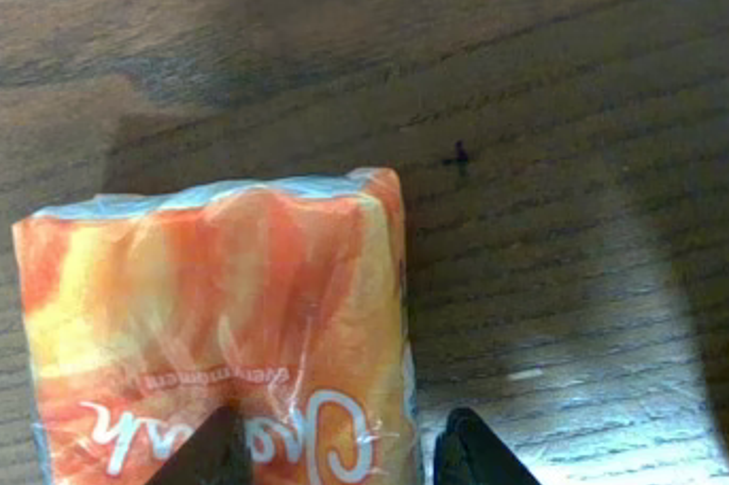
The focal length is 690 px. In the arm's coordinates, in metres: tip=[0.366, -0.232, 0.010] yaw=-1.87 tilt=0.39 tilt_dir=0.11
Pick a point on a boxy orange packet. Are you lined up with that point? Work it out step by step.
Boxy orange packet: pixel (211, 294)
Spot straight below the gripper: (330, 447)
Offset right in the image: about -0.014 m
Offset up in the image: about 0.023 m
Image right, in the arm's axes = (cos(yaw), sin(yaw)) = (cos(-1.87), sin(-1.87)) = (-0.295, -0.956)
Image up, in the arm's axes = (-sin(yaw), cos(yaw)) = (0.956, -0.295)
Move = offset right * image right + offset up * image up = -0.014 * (-0.295, -0.956) + 0.023 * (0.956, -0.295) = (0.026, 0.007) m
New position = tip + move = (0.366, -0.232) + (0.026, 0.007) = (0.392, -0.225) m
Length of the move = sqrt(0.026^2 + 0.007^2) = 0.027 m
Lined up (within 0.02 m)? 0.027 >= 0.02, so no
